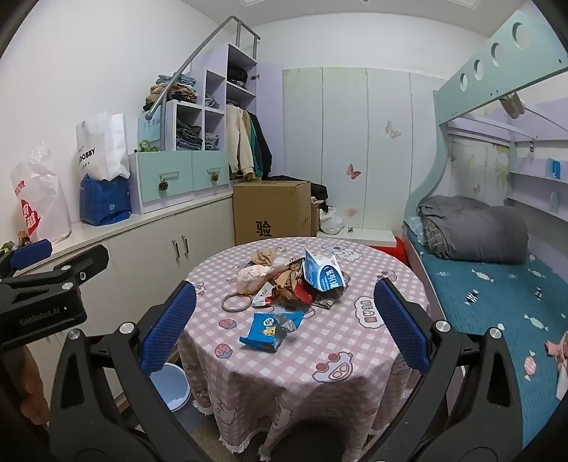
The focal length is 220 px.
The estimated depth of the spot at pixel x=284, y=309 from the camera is 38.6 cm.
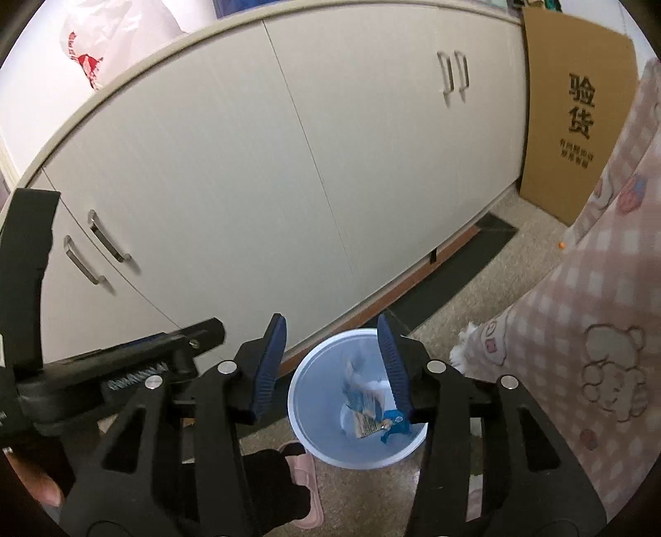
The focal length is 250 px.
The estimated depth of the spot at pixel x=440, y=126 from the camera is 48.9 cm.
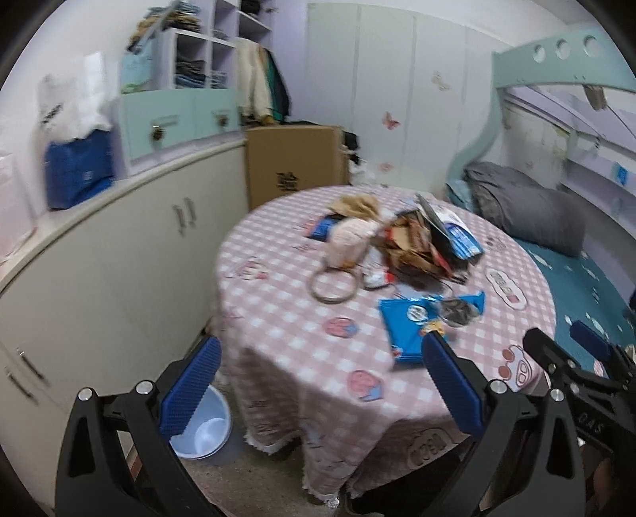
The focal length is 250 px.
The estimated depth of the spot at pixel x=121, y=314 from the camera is 53.5 cm.
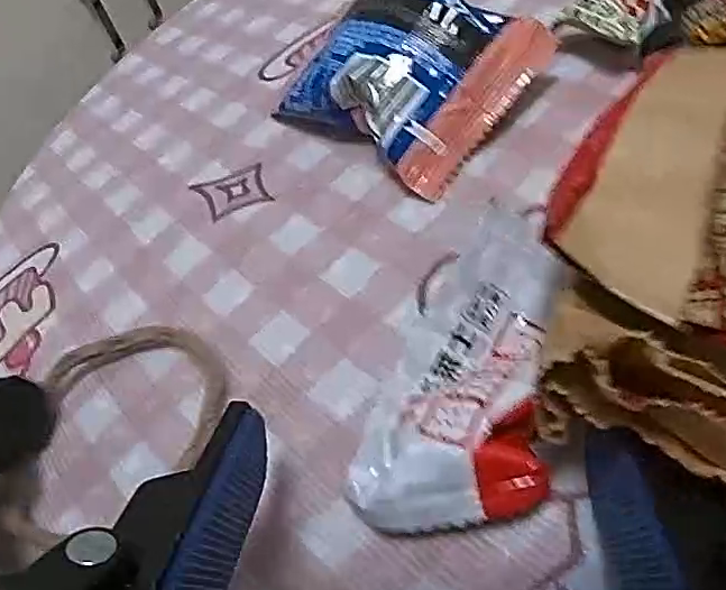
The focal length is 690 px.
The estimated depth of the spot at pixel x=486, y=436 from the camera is 11.7 cm.
